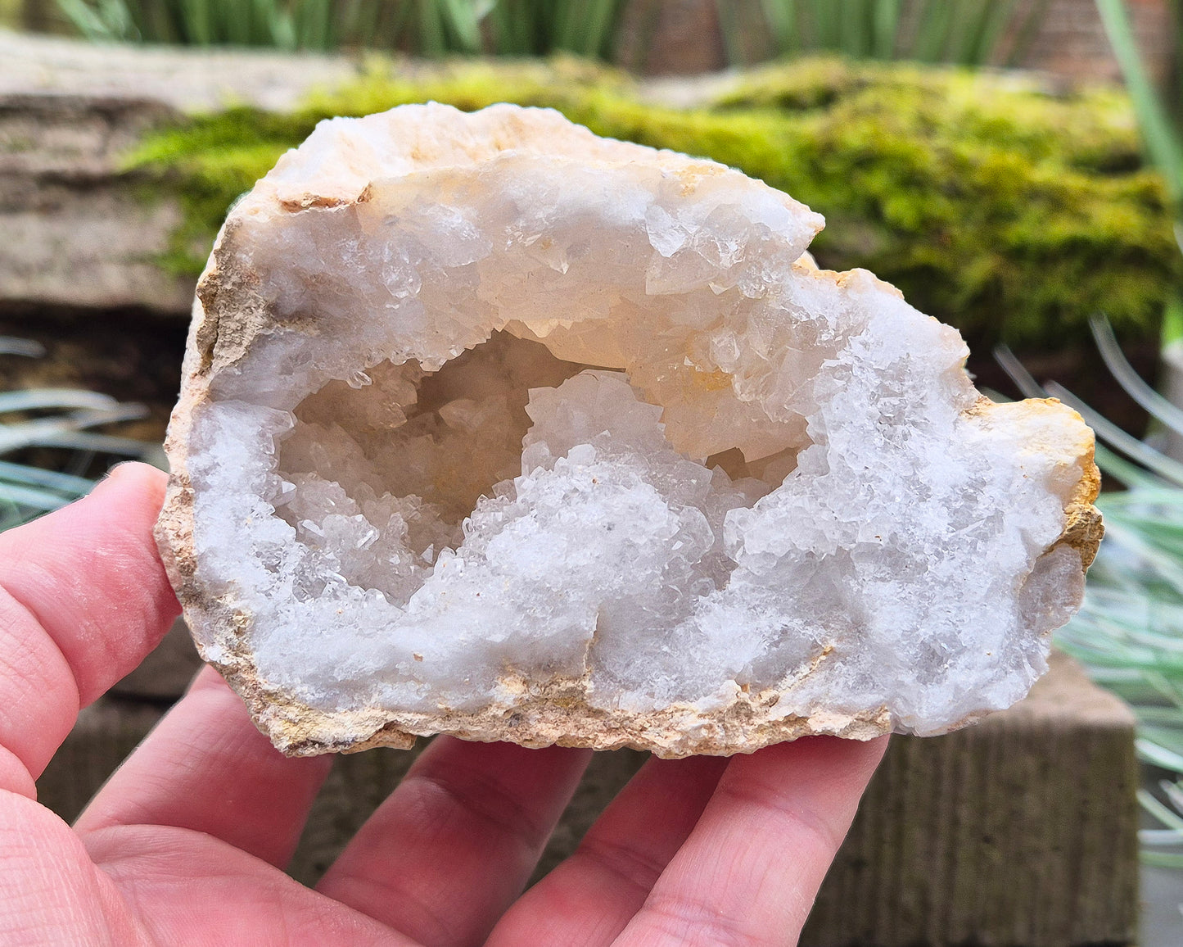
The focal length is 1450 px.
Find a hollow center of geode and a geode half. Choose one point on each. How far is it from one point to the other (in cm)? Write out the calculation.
Hollow center of geode: pixel (464, 452), depth ≈ 19.5 cm
Geode half: pixel (592, 459), depth ≈ 17.4 cm
Difference across the image ≈ 1.7 cm
Depth difference = 19.5 - 17.4 = 2.1 cm
Total distance = sqrt(difference across the image^2 + depth difference^2) = sqrt(1.7^2 + 2.1^2) = 2.7 cm
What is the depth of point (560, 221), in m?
0.163
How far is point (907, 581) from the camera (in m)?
0.169
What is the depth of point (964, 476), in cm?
16.9
